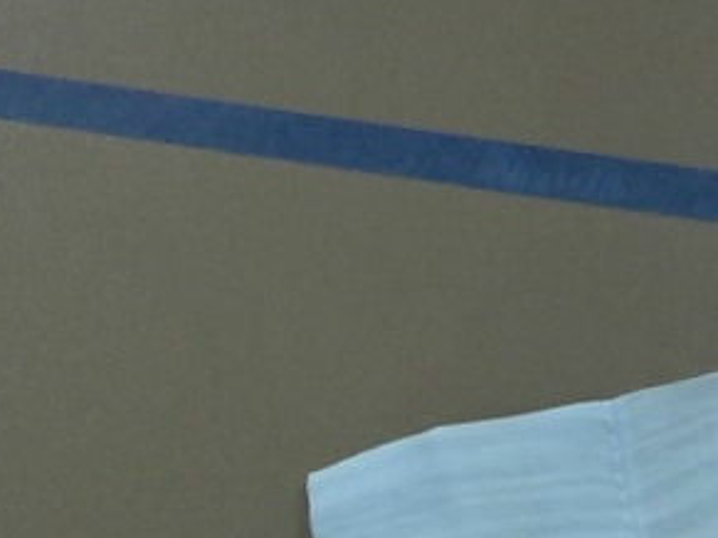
Looking through the camera, the spot at 122,102 is about 0.206 m away.
From the camera, the spot at 223,203 is more distant than the spot at 521,504 by 0.027 m.
The 3D distance between the spot at 223,203 and the spot at 35,104 comes to 0.040 m.
Taking depth into account, the spot at 521,504 and the spot at 509,35 are 0.085 m apart.
The distance from the camera to the spot at 509,35 is 0.207 m.
Going straight from the spot at 87,381 to the spot at 294,388 covers 0.033 m.
